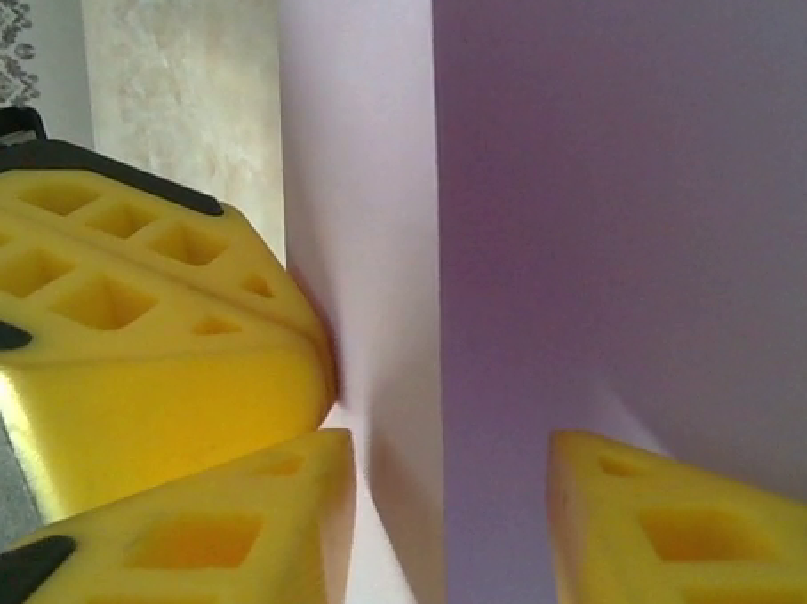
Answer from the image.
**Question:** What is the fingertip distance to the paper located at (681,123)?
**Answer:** 0.054 m

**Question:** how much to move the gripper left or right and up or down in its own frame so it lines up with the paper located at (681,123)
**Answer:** 0.028 m right, then 0.044 m up

